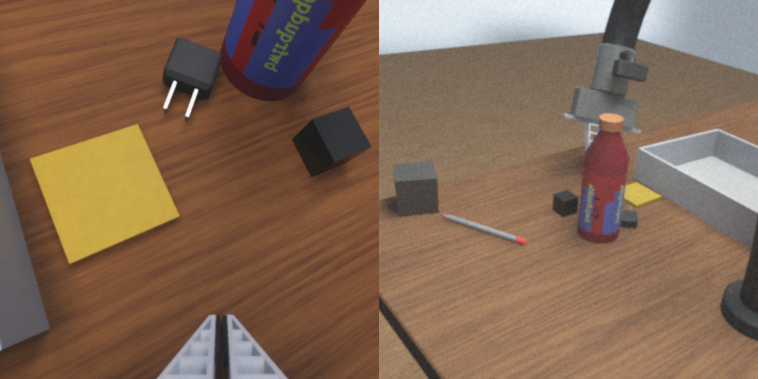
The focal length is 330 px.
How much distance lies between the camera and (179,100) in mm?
197

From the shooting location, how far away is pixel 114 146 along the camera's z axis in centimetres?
17.7

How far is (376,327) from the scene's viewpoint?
17.4cm

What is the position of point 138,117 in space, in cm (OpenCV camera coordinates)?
(-2.8, -4.1, 19.0)

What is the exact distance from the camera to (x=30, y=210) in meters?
0.168

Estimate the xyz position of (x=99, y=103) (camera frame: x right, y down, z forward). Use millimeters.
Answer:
(-50, -48, 189)

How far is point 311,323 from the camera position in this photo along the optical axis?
170 millimetres

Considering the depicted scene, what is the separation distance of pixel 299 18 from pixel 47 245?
0.157m

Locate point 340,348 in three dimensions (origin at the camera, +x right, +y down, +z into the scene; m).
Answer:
(0.079, 0.083, 0.169)

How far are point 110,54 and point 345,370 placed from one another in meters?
0.217

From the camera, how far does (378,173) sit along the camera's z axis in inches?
7.94

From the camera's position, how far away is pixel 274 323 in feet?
0.551

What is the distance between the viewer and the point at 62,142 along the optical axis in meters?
0.180

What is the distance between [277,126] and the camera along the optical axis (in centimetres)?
20.1
